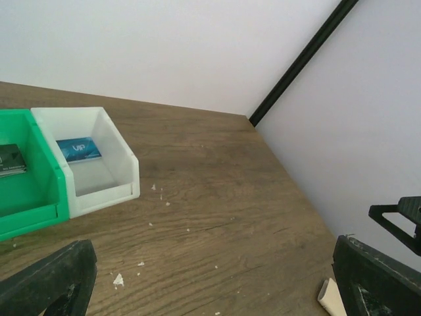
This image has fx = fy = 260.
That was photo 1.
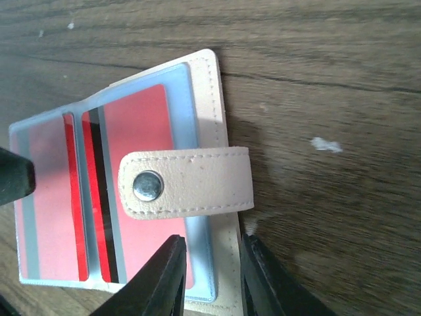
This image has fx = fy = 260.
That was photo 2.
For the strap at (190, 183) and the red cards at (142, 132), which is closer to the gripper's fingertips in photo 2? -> strap
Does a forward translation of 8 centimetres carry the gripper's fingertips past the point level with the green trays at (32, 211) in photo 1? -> no
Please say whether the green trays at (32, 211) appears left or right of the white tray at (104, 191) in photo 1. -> left
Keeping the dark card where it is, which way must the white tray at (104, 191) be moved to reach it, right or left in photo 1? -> left
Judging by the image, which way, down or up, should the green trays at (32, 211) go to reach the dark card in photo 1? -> up
